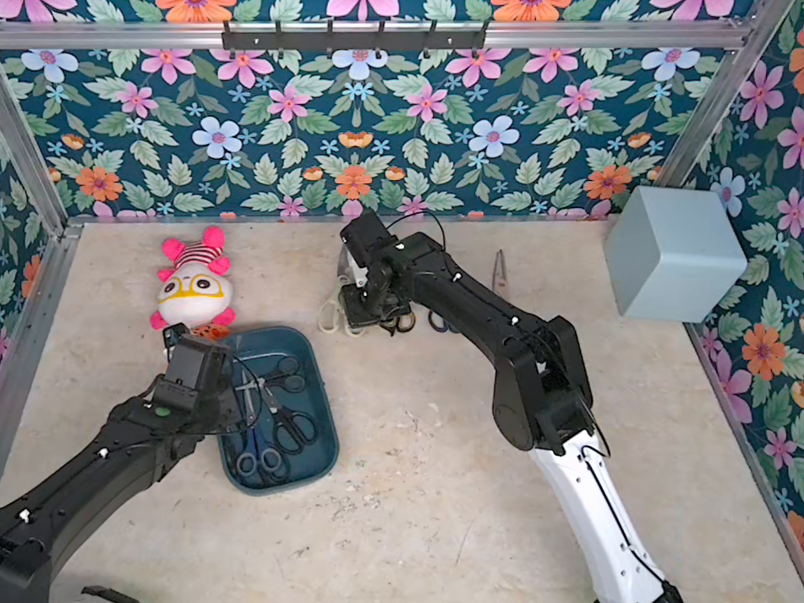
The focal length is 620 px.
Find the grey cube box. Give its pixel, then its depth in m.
(672, 254), 0.967 m
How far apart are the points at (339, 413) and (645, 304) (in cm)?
54.2
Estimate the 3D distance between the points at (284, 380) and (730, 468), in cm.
67.7
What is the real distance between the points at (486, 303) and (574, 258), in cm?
56.2
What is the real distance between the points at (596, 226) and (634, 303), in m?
0.250
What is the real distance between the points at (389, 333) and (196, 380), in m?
0.448
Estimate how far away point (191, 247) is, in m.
1.114
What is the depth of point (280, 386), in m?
0.964
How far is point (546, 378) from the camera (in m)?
0.687
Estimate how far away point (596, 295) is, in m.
1.119
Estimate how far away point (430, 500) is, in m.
0.884
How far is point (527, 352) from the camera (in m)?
0.637
